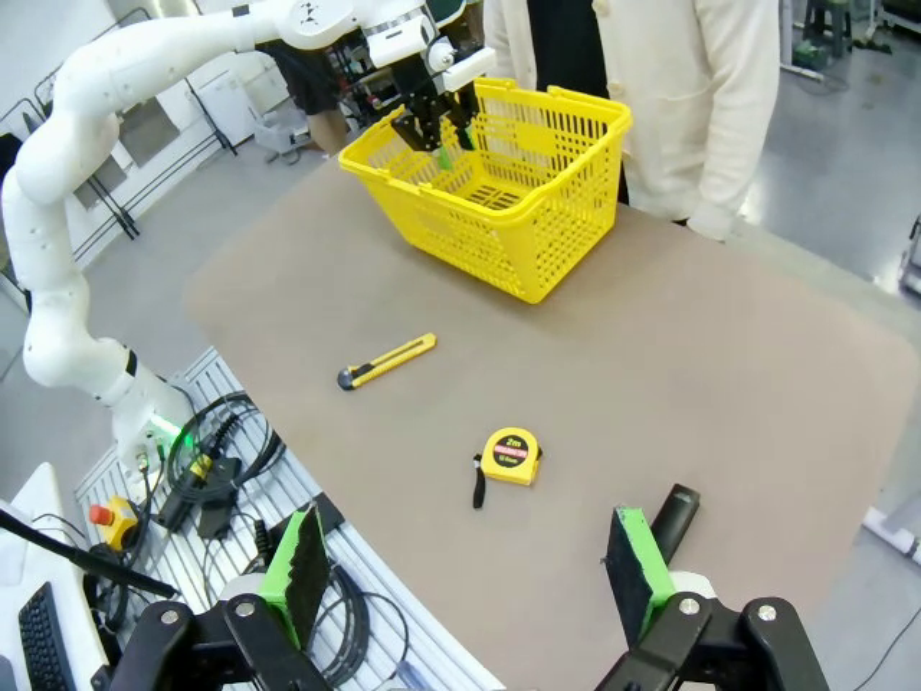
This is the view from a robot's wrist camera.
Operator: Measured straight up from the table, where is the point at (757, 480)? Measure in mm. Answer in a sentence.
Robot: Its height is 0 mm.
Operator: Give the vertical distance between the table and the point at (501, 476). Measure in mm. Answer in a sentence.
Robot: It's 16 mm up.
